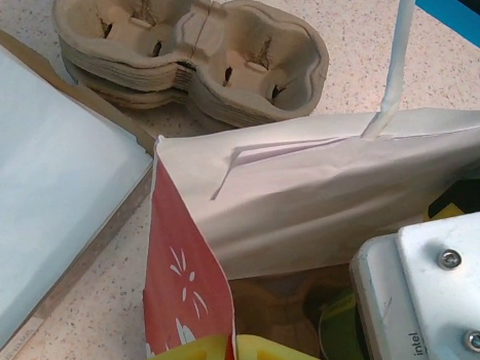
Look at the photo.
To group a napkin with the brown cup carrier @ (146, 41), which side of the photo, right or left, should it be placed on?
left
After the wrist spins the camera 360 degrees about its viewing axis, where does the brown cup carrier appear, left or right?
left
